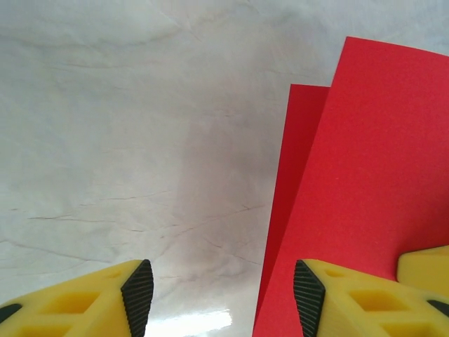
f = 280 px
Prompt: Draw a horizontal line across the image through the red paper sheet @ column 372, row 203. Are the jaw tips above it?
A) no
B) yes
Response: A

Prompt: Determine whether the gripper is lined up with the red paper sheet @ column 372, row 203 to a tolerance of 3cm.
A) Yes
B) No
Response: B

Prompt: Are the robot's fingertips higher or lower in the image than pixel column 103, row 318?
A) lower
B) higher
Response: B

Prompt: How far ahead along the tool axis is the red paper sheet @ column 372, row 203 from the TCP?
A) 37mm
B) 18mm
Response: A

